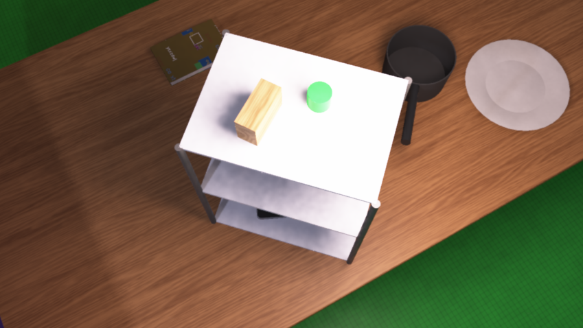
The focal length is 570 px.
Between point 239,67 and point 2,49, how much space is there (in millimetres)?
1792

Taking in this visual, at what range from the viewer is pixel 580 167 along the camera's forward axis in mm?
2159

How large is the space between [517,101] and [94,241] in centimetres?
108.6

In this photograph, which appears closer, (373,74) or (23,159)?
(373,74)

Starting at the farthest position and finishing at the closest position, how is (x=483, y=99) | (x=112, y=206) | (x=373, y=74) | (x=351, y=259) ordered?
(x=483, y=99), (x=112, y=206), (x=351, y=259), (x=373, y=74)

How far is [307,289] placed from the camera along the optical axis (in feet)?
4.175

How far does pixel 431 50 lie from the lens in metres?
1.482

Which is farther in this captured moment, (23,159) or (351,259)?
(23,159)

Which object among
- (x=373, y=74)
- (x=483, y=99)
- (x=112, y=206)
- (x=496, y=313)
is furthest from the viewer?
(x=496, y=313)

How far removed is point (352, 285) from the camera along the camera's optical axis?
127.6 cm

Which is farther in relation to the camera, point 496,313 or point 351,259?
point 496,313

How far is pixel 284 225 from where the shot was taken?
1320mm

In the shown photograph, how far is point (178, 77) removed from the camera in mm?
1449

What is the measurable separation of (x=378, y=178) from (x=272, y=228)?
0.473 m

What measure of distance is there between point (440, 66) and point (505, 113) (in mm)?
202

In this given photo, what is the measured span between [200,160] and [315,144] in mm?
533

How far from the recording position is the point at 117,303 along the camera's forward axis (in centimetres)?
126.2

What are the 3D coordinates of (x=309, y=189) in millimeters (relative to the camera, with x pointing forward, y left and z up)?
(1122, -35, -51)

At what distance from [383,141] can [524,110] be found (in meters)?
0.677

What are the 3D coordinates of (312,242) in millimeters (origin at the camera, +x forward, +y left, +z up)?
(1305, -49, -180)

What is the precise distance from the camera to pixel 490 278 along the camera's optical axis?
2.008 metres

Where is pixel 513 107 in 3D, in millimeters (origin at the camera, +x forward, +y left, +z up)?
(1433, -560, 143)

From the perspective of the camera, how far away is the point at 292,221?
1323mm
